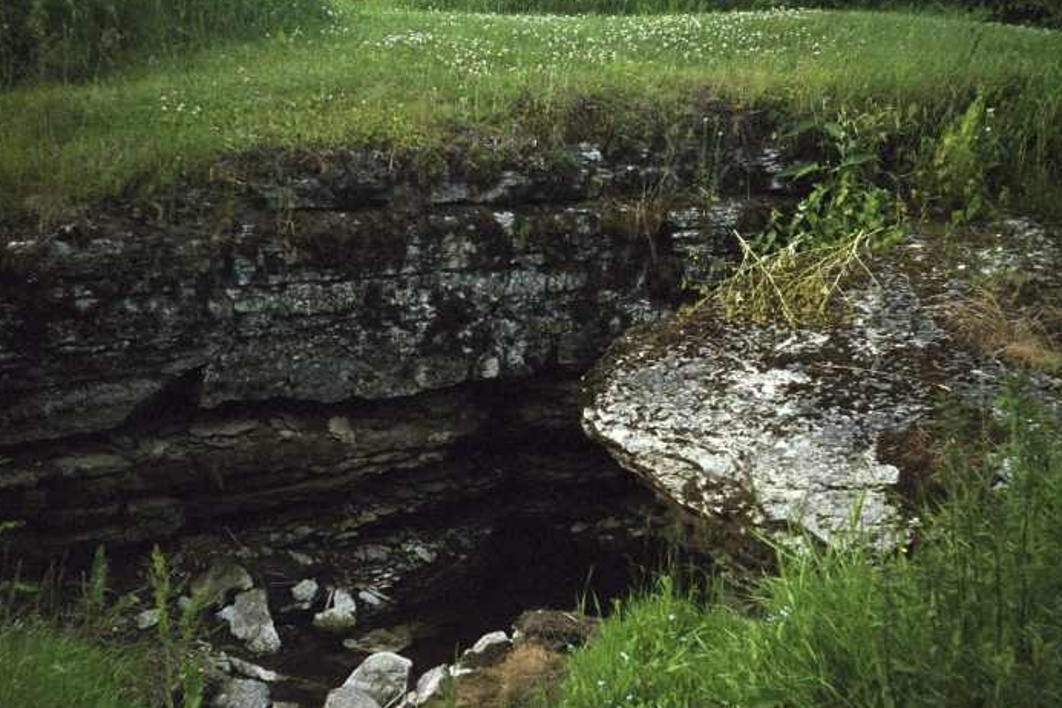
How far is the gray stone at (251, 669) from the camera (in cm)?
443.0
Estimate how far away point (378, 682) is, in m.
4.246
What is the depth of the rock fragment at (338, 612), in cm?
498.8
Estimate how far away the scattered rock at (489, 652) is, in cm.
426.2
